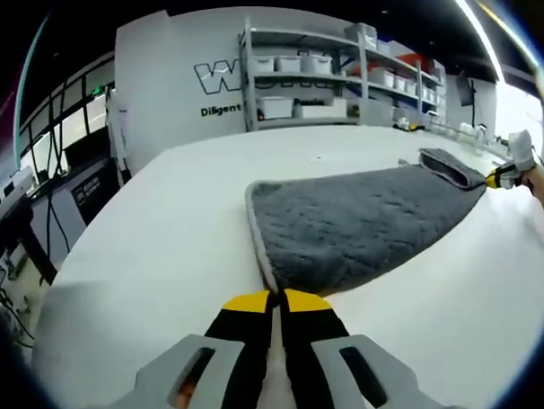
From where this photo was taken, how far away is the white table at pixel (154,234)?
In this image, the depth of the white table at pixel (154,234) is roughly 20.0 cm.

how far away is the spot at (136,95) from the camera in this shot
The spot at (136,95) appears at a camera distance of 164.4 cm.

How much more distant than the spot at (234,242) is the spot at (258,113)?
The extra depth of the spot at (258,113) over the spot at (234,242) is 197.2 cm.

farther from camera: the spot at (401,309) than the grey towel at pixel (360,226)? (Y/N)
N

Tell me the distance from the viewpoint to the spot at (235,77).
The spot at (235,77) has a depth from the camera of 209.2 cm.

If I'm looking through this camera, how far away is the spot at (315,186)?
Relative to the camera, the spot at (315,186) sits at a depth of 23.4 cm.

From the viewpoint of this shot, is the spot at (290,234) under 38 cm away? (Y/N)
Y

